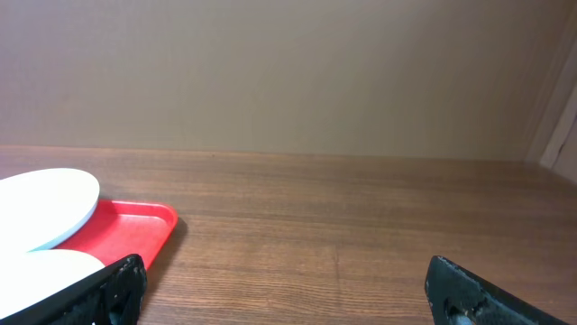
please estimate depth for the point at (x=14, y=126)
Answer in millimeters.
616 millimeters.

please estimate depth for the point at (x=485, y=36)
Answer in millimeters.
505 millimeters.

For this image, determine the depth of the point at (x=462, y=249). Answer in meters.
0.371 meters.

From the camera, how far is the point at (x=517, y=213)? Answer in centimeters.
44.4 centimeters.

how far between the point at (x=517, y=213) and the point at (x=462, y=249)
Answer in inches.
6.0 inches.

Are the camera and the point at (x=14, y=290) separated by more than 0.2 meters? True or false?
True.

